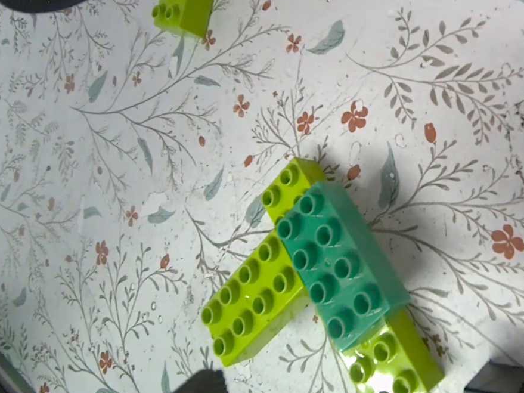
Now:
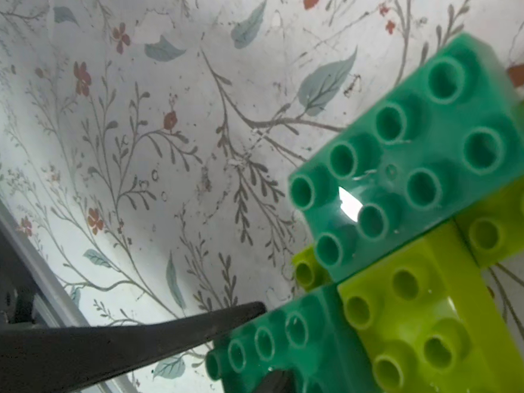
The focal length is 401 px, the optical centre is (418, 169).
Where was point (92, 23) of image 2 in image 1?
[111, 212]
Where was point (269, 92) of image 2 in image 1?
[228, 221]
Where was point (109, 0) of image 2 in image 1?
[124, 194]
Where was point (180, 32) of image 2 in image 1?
[171, 201]
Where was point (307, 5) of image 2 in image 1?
[246, 164]
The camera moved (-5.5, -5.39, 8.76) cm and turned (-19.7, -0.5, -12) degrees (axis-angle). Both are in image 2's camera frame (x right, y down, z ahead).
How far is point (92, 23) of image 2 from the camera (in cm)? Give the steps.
In image 1: (111, 212)
Lens distortion: small, but non-square pixels can throw off triangulation
Depth ≈ 22.0 cm
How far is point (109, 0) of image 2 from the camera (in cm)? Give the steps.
In image 1: (124, 194)
Lens distortion: small, but non-square pixels can throw off triangulation
Depth ≈ 21.1 cm
